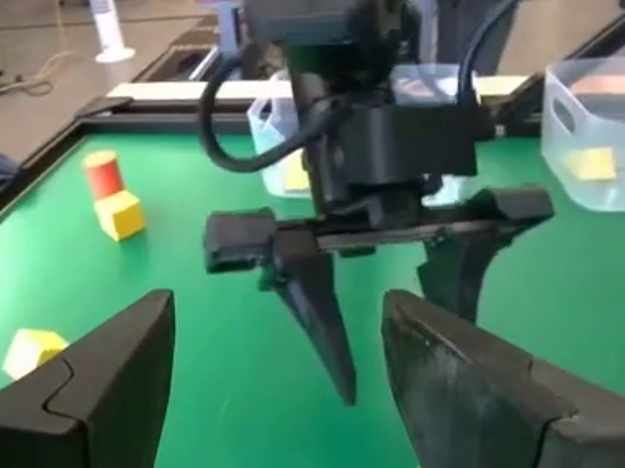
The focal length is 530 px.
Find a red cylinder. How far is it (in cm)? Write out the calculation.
Pixel: (98, 162)
Edge pixels: (98, 153), (108, 196)
Size in pixels = sqrt((108 - 98)^2 + (196 - 153)^2) = 44 px
True size: about 4.0 cm
Depth = focal length * true size / size in pixels = 530 * 4.0 / 44 = 48.2 cm
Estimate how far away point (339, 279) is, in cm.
39.8
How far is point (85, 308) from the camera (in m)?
0.41
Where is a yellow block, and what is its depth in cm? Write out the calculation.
Pixel: (121, 216)
Edge pixels: (113, 196), (129, 237)
Size in pixels = sqrt((129 - 113)^2 + (237 - 196)^2) = 44 px
True size: about 3.9 cm
Depth = focal length * true size / size in pixels = 530 * 3.9 / 44 = 47.0 cm
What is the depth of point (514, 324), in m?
0.34
